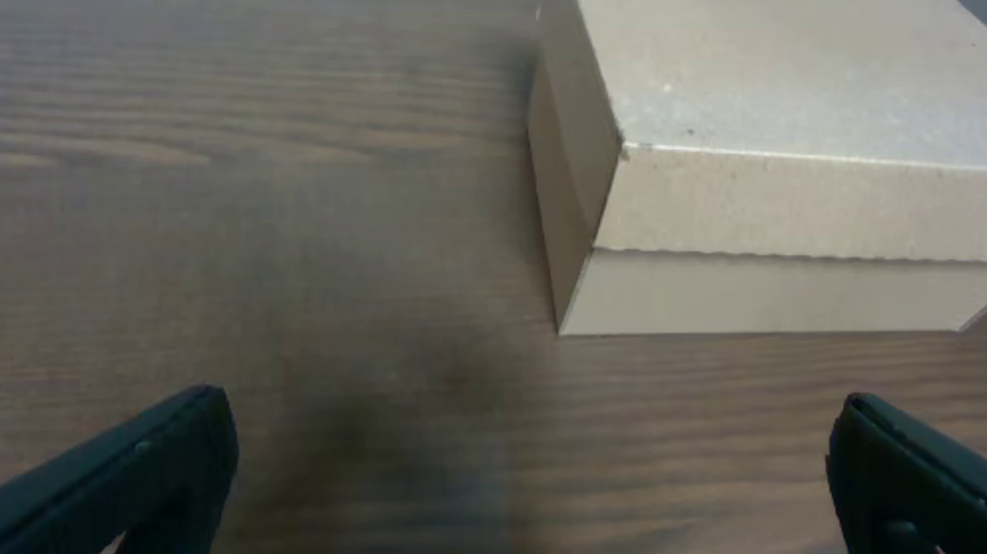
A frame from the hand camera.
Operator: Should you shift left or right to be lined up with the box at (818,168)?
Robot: Right.
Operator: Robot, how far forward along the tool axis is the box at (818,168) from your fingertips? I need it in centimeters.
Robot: ~10.9 centimeters.
